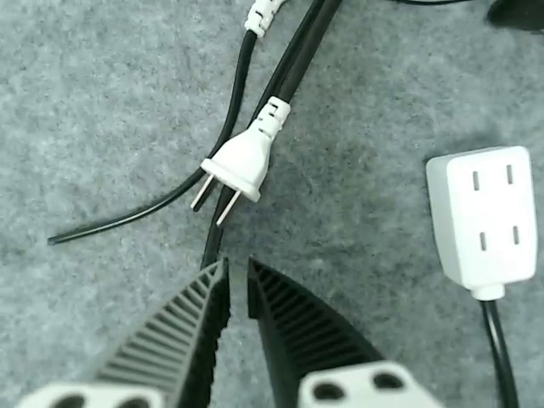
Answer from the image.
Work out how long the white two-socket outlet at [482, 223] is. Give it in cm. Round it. approx. 4 cm
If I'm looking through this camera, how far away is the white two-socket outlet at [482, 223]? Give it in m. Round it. approx. 0.12 m
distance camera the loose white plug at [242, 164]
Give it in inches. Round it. approx. 5 in
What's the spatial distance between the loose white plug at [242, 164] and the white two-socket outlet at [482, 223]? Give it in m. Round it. approx. 0.08 m
